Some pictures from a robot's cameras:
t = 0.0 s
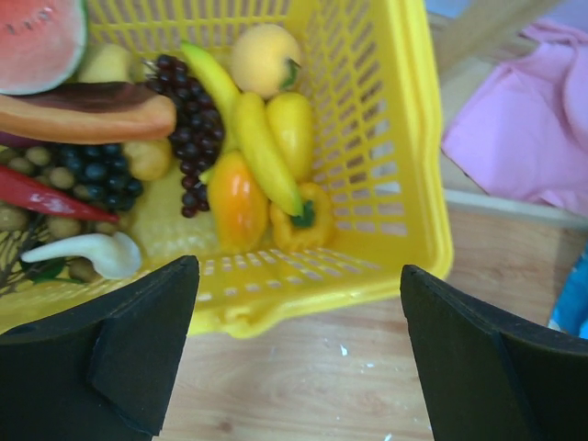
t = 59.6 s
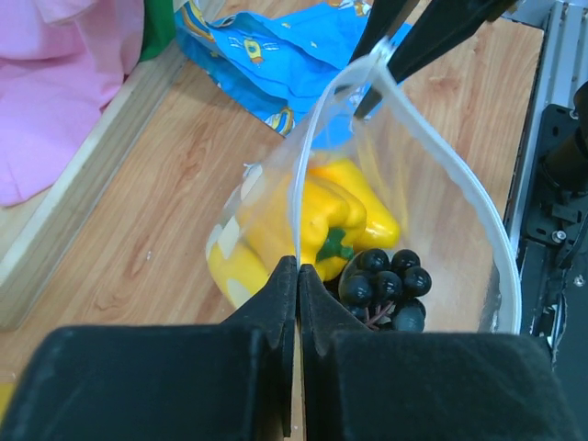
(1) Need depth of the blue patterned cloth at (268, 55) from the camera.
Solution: 17.4 inches
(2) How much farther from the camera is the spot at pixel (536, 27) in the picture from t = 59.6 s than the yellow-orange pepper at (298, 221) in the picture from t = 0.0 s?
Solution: 7.0 inches
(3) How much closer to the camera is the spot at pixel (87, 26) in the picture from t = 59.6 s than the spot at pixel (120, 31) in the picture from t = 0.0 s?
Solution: 2.3 inches
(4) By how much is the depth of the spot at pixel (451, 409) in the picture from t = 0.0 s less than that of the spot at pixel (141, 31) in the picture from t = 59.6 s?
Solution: 10.8 inches
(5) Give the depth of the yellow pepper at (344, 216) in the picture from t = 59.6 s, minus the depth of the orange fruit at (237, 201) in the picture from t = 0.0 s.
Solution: -6.3 inches
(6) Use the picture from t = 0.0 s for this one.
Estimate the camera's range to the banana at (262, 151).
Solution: 14.1 inches
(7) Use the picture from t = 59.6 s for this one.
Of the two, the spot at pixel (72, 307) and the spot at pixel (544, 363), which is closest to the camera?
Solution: The spot at pixel (544, 363)
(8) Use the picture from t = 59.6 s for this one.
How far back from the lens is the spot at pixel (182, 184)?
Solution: 16.6 inches
